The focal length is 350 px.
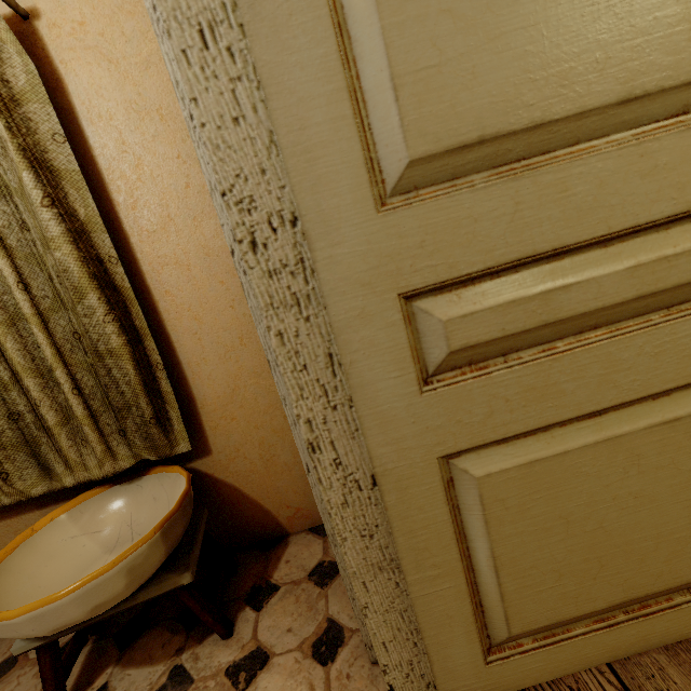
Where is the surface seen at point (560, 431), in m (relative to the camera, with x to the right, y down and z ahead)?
(0.49, 0.19, 0.78)

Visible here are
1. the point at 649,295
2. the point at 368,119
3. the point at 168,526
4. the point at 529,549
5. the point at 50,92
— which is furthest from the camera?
the point at 50,92

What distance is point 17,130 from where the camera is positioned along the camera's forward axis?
1154 mm

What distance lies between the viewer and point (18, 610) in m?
0.95

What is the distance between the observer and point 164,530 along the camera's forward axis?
1.17 metres

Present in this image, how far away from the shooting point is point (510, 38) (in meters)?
0.59

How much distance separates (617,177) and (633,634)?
3.71 feet

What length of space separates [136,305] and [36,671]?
154 cm

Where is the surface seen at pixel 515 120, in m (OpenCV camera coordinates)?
(0.30, -0.40, 0.62)

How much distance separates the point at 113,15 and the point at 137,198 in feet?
2.01

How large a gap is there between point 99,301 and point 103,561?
3.37 ft

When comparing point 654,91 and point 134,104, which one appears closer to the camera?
point 654,91

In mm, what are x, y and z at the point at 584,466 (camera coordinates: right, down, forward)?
(543, 276, 784)

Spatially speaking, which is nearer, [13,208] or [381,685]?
[381,685]

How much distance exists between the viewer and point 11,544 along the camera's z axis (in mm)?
1297

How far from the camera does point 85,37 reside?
125cm

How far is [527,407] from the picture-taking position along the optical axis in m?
0.74

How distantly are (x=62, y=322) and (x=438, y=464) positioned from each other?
1.51 m

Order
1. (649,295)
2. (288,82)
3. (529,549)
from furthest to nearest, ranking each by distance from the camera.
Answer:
(529,549) → (649,295) → (288,82)

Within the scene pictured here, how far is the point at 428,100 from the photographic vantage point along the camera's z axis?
1.96ft

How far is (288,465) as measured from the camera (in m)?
1.67

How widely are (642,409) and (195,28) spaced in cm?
116

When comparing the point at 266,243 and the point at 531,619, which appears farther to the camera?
the point at 531,619
